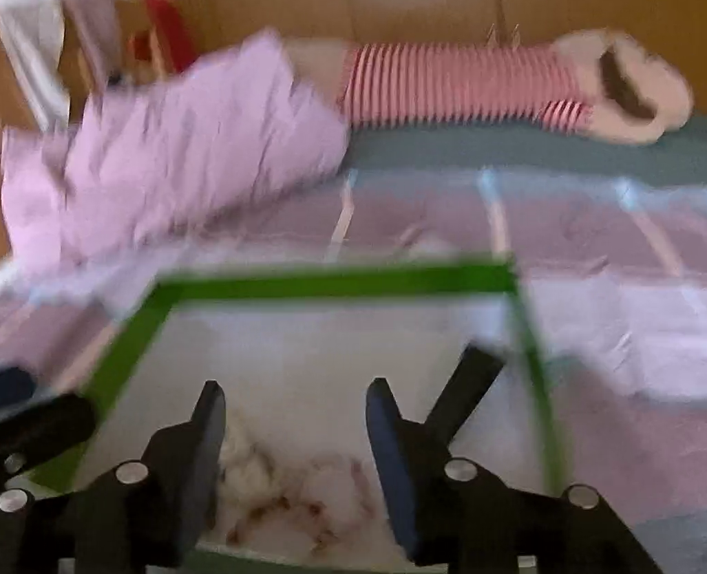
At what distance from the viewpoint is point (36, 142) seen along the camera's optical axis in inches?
20.49

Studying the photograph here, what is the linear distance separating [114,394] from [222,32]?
1.101m

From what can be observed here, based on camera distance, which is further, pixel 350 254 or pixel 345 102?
pixel 345 102

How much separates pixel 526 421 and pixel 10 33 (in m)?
0.878

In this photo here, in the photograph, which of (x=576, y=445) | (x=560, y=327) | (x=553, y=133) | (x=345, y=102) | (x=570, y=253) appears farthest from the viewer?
(x=345, y=102)

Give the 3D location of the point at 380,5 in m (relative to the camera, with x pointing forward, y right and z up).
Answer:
(0.907, 0.091, 0.710)

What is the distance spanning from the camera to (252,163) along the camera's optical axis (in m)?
0.549

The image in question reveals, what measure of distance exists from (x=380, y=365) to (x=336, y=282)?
69 mm

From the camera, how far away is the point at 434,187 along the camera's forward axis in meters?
0.563

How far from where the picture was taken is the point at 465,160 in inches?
24.89

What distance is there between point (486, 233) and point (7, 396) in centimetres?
44.9

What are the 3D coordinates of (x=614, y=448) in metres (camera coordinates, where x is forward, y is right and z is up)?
(0.213, 0.165, -0.098)

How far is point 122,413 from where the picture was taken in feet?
0.837

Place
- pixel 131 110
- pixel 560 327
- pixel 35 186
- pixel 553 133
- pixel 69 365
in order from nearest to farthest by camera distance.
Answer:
1. pixel 560 327
2. pixel 69 365
3. pixel 35 186
4. pixel 131 110
5. pixel 553 133

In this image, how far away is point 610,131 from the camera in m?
0.652

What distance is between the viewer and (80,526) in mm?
53

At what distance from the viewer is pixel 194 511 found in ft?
0.242

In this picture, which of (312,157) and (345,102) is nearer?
(312,157)

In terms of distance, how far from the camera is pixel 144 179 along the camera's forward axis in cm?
50.6

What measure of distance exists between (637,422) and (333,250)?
34.6 centimetres

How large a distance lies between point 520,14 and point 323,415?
1.063 meters

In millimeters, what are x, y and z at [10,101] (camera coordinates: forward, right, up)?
(494, -571, 323)

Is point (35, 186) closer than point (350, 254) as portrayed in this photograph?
No
